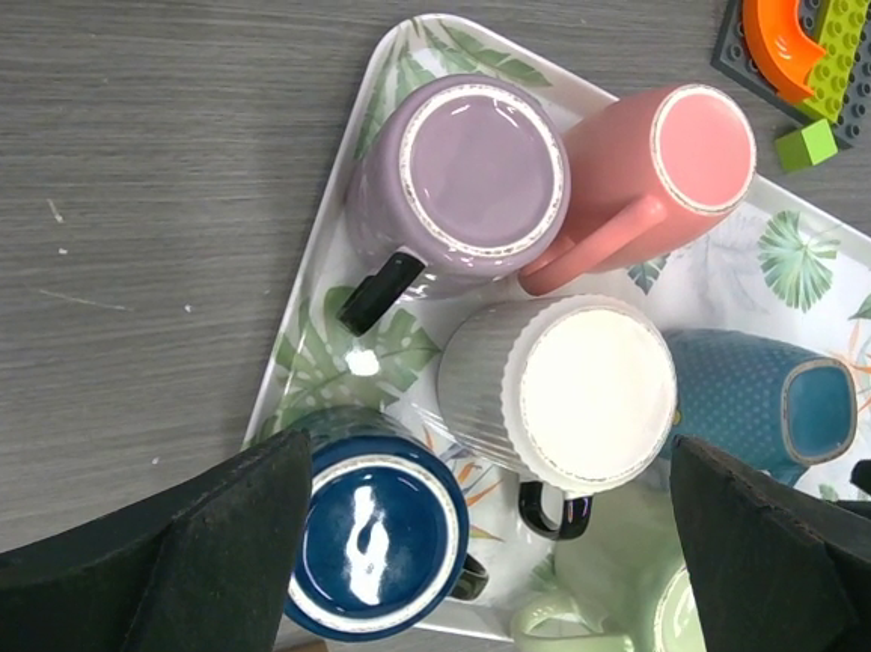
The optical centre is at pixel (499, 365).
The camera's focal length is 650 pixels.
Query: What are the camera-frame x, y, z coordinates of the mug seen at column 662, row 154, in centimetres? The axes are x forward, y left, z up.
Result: (27.4, -6.8, 8.9)
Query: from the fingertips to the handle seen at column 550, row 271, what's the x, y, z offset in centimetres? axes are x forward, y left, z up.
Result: (16.0, -2.7, 6.2)
